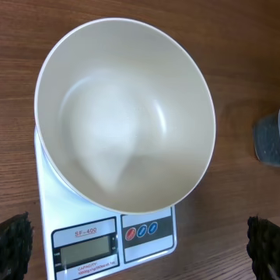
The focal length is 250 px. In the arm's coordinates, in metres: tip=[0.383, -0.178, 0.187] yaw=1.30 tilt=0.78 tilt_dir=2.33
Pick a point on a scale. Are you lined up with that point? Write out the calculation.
Scale: pixel (152, 234)
Where the gripper would land, going straight down: (63, 203)
Gap right in the picture ≈ 0.105 m
Gap up in the picture ≈ -0.037 m
Picture right, in the arm's axes = (cos(yaw), sin(yaw)) = (cos(1.30), sin(1.30)) = (0.267, 0.964)
Picture up, in the arm's axes = (-sin(yaw), cos(yaw)) = (-0.964, 0.267)
Move = gap right × picture right + gap up × picture up = 0.105 × (0.267, 0.964) + (-0.037) × (-0.964, 0.267) = (0.064, 0.091) m
New position = tip + move = (0.383, -0.178) + (0.064, 0.091) = (0.447, -0.087) m
Length of the move = √(0.064² + 0.091²) = 0.111 m
Lined up (within 0.02 m)? 0.111 ≥ 0.02, so no
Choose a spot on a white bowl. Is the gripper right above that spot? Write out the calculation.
White bowl: pixel (130, 116)
Where the gripper would land, going straight down: (63, 203)
Gap right in the picture ≈ 0.061 m
Gap up in the picture ≈ 0.093 m
Picture right, in the arm's axes = (cos(yaw), sin(yaw)) = (cos(1.30), sin(1.30)) = (0.267, 0.964)
Picture up, in the arm's axes = (-sin(yaw), cos(yaw)) = (-0.964, 0.267)
Move = gap right × picture right + gap up × picture up = 0.061 × (0.267, 0.964) + 0.093 × (-0.964, 0.267) = (-0.073, 0.084) m
New position = tip + move = (0.383, -0.178) + (-0.073, 0.084) = (0.310, -0.094) m
Length of the move = √((-0.073)² + 0.084²) = 0.111 m
Lined up (within 0.02 m)? 0.111 ≥ 0.02, so no
